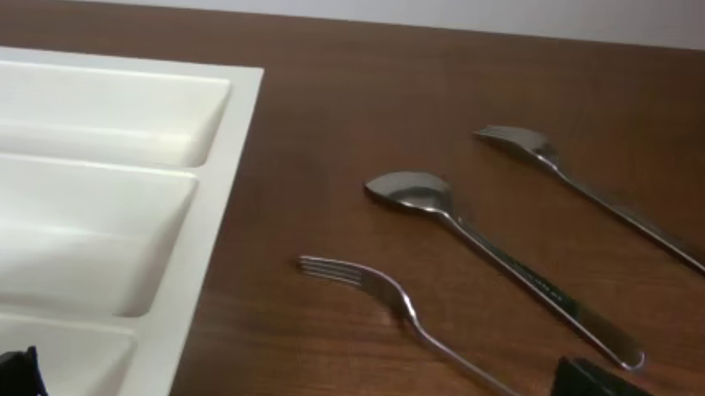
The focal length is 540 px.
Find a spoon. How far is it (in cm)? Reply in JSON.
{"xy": [411, 189], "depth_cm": 35.5}
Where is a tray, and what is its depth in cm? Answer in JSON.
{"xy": [5, 178], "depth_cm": 30.7}
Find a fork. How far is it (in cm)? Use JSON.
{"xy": [528, 143], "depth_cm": 40.0}
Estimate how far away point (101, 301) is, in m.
0.287
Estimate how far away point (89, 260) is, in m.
0.309
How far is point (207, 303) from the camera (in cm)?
29.1
